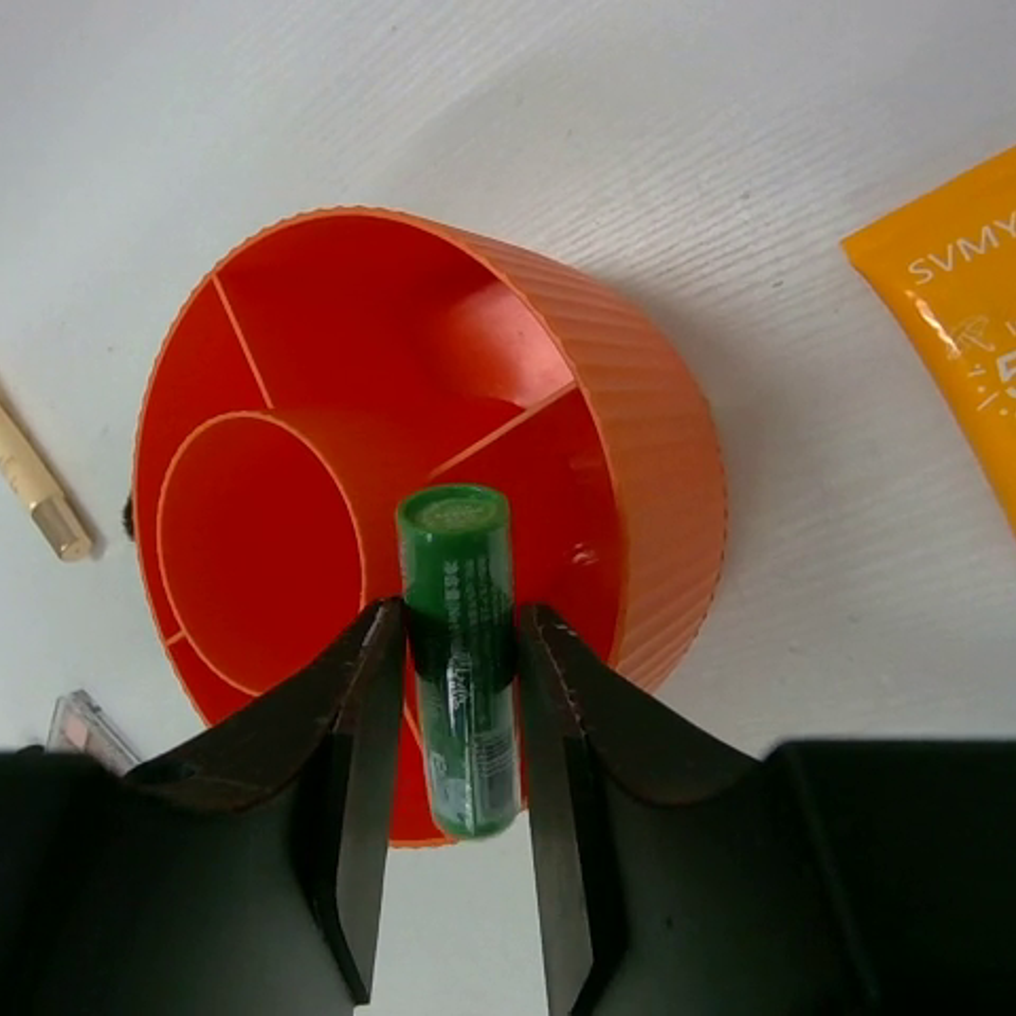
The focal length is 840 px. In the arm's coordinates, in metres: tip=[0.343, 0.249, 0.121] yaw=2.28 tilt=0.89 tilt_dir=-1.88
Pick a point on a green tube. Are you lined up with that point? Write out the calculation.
Green tube: pixel (454, 528)
Spot straight below the gripper: (458, 621)
Gap right in the picture ≈ 0.008 m
Gap up in the picture ≈ 0.019 m
Picture right, in the arm's axes = (cos(yaw), sin(yaw)) = (cos(2.28), sin(2.28)) = (-0.651, 0.759)
Picture up, in the arm's axes = (-sin(yaw), cos(yaw)) = (-0.759, -0.651)
Move = gap right × picture right + gap up × picture up = 0.008 × (-0.651, 0.759) + 0.019 × (-0.759, -0.651) = (-0.020, -0.006) m
New position = tip + move = (0.343, 0.249) + (-0.020, -0.006) = (0.323, 0.243) m
Distance to move = √((-0.020)² + (-0.006)²) = 0.021 m
Lined up (within 0.02 m)? 0.021 ≥ 0.02, so no
